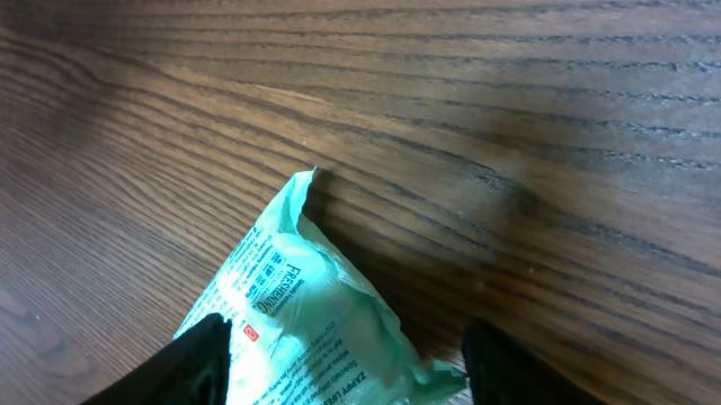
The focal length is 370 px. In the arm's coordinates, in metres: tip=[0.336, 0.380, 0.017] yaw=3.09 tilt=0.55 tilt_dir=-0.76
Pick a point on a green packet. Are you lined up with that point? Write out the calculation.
Green packet: at (323, 352)
Going straight down, the gripper lands at: (356, 334)
Gap right in the image ≈ -0.005 m
Gap up in the image ≈ -0.002 m
Image right, in the arm's axes = (cos(yaw), sin(yaw)) = (cos(3.09), sin(3.09)) = (-0.999, 0.052)
Image up, in the arm's axes = (-sin(yaw), cos(yaw)) = (-0.052, -0.999)
Move = gap right × image right + gap up × image up = -0.005 × (-0.999, 0.052) + (-0.002) × (-0.052, -0.999) = (0.005, 0.002) m
New position = tip + move = (0.336, 0.380) + (0.005, 0.002) = (0.341, 0.382) m
Distance to move = √(0.005² + 0.002²) = 0.005 m
Lined up (within 0.02 m)? 0.005 < 0.02, so yes
